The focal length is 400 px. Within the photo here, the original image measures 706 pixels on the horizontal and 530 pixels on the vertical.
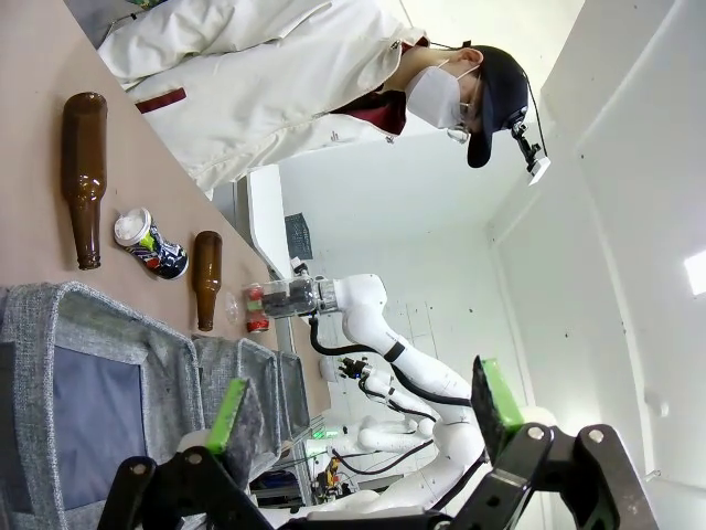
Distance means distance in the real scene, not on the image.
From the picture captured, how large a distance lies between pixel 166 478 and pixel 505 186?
361.7 cm

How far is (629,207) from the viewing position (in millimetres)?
1902

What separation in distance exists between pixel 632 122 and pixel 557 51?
2.346 ft

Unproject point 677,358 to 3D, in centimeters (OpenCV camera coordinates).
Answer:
(173.6, 46.7, 159.7)

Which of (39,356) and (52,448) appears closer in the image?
(52,448)

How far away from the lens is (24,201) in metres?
0.284

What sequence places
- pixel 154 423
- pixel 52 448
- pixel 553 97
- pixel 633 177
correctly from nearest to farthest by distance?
pixel 52 448 < pixel 154 423 < pixel 633 177 < pixel 553 97

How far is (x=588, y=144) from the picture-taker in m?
2.150

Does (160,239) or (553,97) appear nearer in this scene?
(160,239)

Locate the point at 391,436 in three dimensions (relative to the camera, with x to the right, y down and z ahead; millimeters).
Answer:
(198, 866, 1968)

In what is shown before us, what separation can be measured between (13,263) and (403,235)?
3.788m

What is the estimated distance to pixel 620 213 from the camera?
1.988 metres

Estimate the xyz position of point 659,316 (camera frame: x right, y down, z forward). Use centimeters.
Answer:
(169.3, 25.1, 174.7)

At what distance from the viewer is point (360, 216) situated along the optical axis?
3.563 meters

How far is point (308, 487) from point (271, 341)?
3.701 ft

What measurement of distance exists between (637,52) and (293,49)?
1.948m

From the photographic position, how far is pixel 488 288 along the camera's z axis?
12.191ft

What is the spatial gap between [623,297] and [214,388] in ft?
7.833

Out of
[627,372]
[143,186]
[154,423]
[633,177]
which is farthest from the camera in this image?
[627,372]

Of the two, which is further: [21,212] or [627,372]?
[627,372]

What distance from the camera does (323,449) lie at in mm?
2067

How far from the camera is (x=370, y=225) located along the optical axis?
3.705 metres

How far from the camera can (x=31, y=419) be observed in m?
0.204
